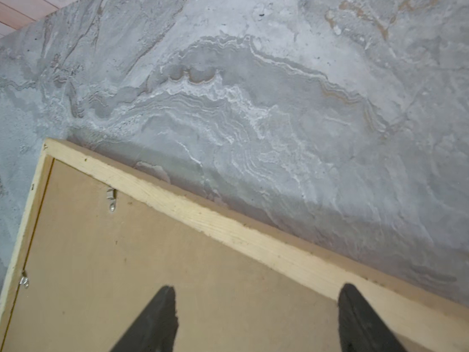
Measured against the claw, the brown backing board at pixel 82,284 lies left.
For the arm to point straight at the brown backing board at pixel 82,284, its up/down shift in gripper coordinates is 4.5 in down.
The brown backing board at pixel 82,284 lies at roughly 9.0 in from the camera.
